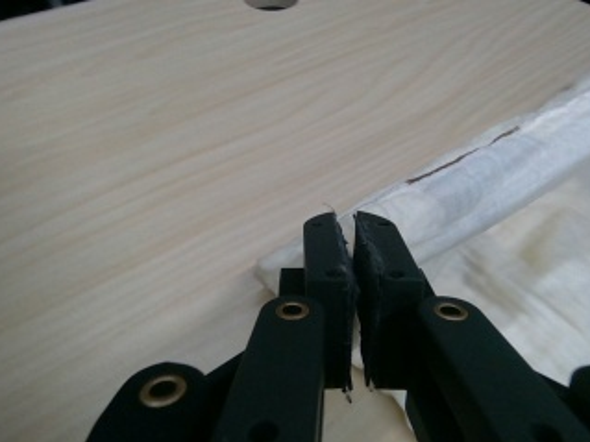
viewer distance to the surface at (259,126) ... 25.7 centimetres
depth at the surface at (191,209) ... 21.5 centimetres
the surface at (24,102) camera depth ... 27.0 centimetres
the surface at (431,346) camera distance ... 6.3 centimetres
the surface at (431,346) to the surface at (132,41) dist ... 33.8 centimetres
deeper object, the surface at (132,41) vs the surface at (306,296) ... the surface at (132,41)
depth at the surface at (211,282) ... 18.9 centimetres
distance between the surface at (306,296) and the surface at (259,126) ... 19.7 centimetres
